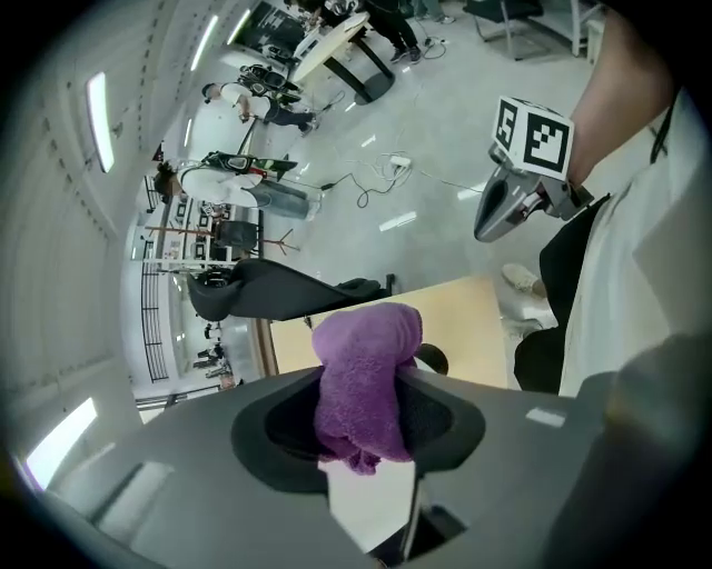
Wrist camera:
Which is farther out, point [501, 279] or point [357, 163]? Answer in a sentence. Point [357, 163] lies farther out.
Say how far point [445, 345] is from point [418, 183]. In cm, please. Tell me briefly. About 115.7 centimetres.
Depth to point [418, 183], please. In cm, please. Tell me briefly. 105.7 centimetres from the camera.
how far away is point [352, 128] from point [243, 168]
In cm, please. Answer in a sentence. That's roughly 123.5 centimetres.
